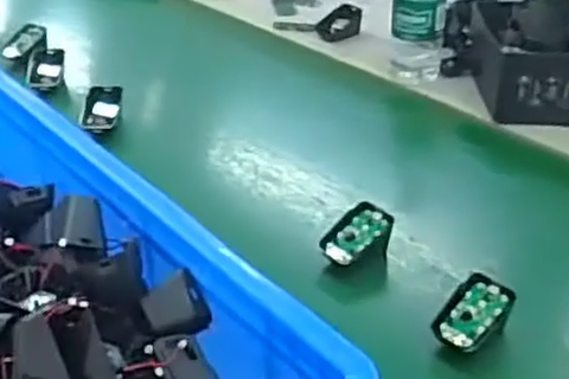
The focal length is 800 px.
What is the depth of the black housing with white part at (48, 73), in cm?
106.6
